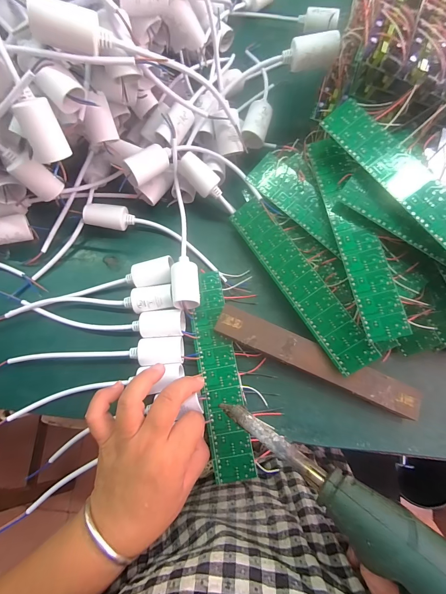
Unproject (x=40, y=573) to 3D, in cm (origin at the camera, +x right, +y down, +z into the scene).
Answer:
(-13.1, 19.9, 21.2)

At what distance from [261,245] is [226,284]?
0.057 m

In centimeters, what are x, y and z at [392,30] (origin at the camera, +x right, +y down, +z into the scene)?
(13.9, -21.9, 24.1)

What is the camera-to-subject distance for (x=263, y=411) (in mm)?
298

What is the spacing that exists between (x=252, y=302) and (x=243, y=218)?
9.4cm

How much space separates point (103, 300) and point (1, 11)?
25.5 centimetres

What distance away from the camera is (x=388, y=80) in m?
0.258

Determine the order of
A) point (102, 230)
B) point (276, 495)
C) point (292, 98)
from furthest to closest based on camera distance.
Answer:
point (292, 98), point (102, 230), point (276, 495)

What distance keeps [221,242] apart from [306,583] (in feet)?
1.002

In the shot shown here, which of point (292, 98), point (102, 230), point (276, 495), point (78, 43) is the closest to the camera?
point (78, 43)

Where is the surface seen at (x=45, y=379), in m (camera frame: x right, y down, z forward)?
(-0.189, 0.088, 0.314)

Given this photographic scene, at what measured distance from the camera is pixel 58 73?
22.2 centimetres

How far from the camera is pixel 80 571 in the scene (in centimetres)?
21.1

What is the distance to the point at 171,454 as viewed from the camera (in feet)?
0.740

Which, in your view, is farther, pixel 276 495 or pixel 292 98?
pixel 292 98

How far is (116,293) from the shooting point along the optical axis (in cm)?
33.7

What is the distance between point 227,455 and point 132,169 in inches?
11.54

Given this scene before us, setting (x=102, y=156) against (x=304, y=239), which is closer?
(x=304, y=239)

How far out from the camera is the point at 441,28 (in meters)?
0.245

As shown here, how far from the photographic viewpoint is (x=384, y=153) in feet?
0.835

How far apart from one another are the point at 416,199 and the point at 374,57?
0.123 meters

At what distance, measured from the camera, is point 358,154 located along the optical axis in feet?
0.844

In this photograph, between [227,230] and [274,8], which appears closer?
[227,230]
